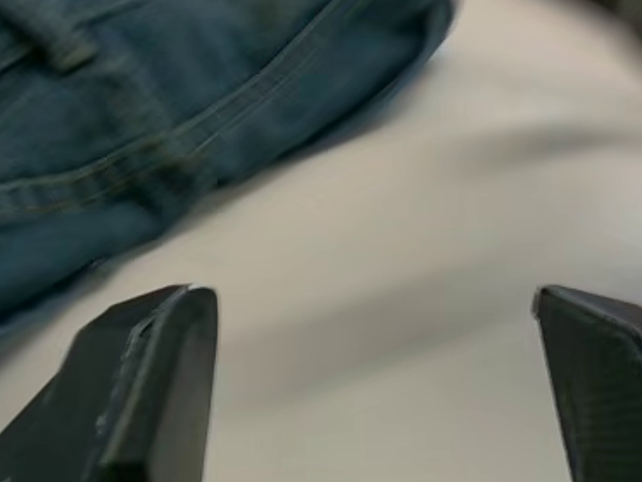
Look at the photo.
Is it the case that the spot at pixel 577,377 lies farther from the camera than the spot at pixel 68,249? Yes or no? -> No
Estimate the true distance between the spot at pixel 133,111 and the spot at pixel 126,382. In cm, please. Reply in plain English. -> Just about 16.4 centimeters.
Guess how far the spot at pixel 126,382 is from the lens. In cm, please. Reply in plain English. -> Depth: 6.3 centimeters.
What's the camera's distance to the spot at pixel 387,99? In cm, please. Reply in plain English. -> The camera is 27.7 centimeters from the spot at pixel 387,99.
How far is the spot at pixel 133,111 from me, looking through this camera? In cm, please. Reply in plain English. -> About 21.3 centimeters.
